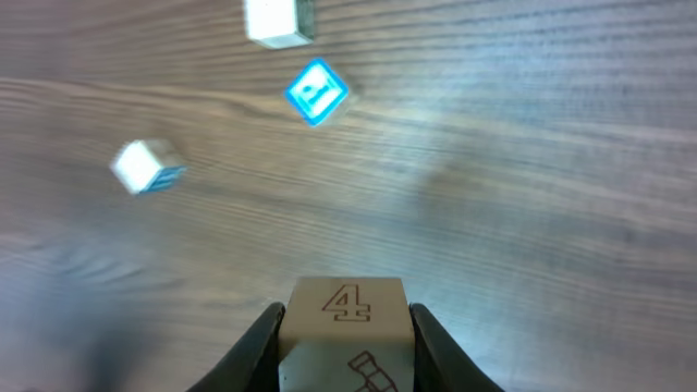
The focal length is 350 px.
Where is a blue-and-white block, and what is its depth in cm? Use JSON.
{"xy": [148, 168], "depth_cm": 26.5}
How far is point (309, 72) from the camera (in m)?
0.213
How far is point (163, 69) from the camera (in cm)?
28.1
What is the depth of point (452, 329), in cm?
24.3
